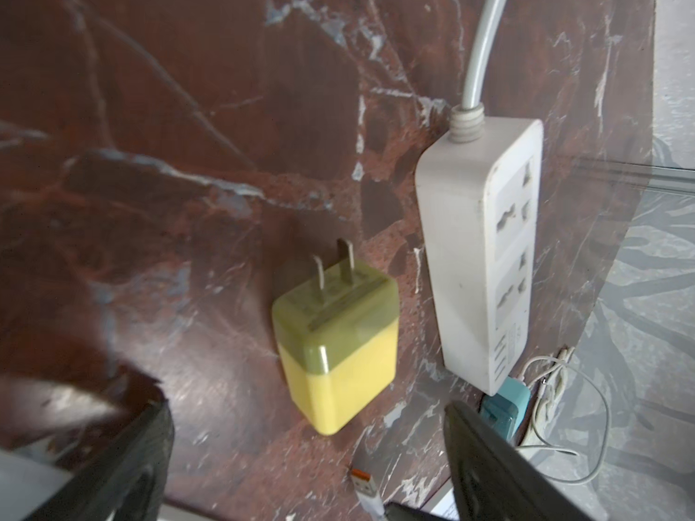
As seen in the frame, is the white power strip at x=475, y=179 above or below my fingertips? In the frame, the white power strip at x=475, y=179 is above the fingertips.
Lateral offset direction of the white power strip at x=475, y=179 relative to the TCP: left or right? My answer: right.
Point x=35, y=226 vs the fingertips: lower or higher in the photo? Point x=35, y=226 is higher in the photo.
